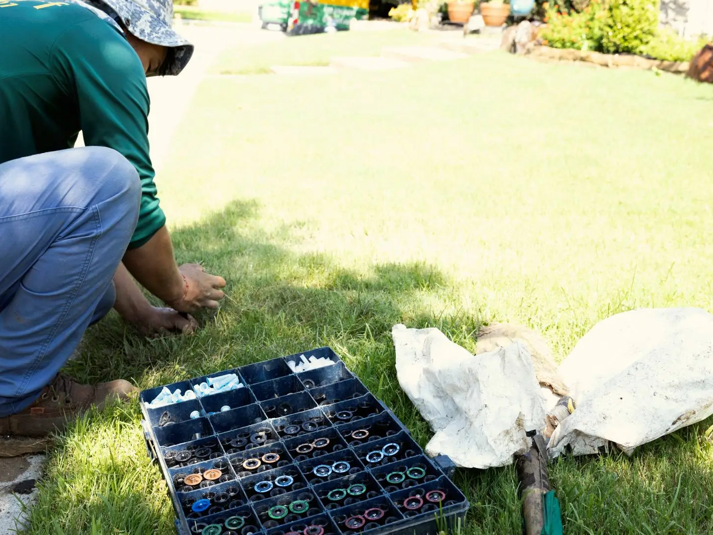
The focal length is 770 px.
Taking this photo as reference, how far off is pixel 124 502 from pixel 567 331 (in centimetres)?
178

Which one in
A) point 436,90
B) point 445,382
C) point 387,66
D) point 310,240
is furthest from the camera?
point 387,66

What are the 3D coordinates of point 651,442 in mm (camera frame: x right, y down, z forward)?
(897, 530, 2324)

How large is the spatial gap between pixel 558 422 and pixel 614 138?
5514 millimetres

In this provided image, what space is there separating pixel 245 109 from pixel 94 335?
6.79 metres

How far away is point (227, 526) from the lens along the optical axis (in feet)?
6.28

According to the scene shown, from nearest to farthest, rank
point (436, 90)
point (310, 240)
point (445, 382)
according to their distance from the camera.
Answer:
point (445, 382) < point (310, 240) < point (436, 90)

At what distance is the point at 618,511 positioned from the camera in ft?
6.59

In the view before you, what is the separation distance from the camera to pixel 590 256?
405 centimetres

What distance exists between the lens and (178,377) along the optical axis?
2830 millimetres

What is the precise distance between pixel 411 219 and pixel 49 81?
276cm

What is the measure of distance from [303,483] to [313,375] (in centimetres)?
55

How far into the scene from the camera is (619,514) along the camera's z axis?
2.00m

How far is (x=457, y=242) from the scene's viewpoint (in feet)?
14.0

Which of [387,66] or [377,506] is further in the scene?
[387,66]

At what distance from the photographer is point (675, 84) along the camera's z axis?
1044 cm

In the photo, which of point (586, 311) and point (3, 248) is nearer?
point (3, 248)

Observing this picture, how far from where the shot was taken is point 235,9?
141 feet

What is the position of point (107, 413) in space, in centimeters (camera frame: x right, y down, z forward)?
(-81, 48, 255)

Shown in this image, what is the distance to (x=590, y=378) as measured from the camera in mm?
2558

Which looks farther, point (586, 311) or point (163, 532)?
point (586, 311)

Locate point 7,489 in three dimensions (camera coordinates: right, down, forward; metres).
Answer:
(-1.03, 0.65, 2.30)

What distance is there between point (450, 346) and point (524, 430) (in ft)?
1.68
